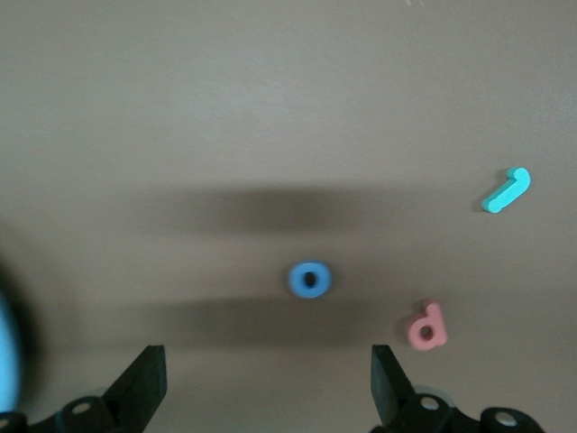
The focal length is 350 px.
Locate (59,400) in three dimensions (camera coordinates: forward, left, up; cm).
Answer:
(24.0, 16.1, -12.4)

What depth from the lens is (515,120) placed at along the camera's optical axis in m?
0.220

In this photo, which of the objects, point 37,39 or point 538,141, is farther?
point 538,141

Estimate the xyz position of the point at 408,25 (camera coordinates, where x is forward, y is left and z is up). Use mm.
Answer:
(207, -70, 116)

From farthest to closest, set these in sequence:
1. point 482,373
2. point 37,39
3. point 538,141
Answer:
point 482,373 > point 538,141 > point 37,39

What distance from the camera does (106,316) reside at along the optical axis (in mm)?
231

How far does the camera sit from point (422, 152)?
0.727 ft

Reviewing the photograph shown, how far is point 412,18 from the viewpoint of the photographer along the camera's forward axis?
207mm

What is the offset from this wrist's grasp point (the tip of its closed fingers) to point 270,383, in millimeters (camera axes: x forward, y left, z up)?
(81, 5, -53)

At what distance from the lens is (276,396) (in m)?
0.247

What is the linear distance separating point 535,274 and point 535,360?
0.065 metres

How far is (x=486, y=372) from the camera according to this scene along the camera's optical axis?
251 millimetres

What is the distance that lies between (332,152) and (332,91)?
37mm

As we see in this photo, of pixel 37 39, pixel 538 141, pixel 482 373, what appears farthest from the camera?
pixel 482 373

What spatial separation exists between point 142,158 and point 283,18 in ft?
0.390

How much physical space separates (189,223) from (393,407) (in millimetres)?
158

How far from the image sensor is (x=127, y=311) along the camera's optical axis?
9.12 inches

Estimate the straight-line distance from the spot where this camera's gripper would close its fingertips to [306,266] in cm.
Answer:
7.3

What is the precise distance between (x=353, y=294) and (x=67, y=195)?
0.195 meters

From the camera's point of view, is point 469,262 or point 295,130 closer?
point 295,130

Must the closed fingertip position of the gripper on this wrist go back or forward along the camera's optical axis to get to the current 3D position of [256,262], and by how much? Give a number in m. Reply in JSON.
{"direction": "forward", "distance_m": 0.065}

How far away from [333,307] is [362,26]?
0.177 m

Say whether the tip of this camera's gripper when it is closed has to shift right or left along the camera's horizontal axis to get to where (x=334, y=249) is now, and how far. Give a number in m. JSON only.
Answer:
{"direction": "right", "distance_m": 0.039}

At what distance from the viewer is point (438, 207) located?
228 millimetres

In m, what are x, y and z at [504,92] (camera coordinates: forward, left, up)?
(0.217, -0.133, 0.080)

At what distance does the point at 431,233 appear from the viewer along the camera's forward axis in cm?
23.1
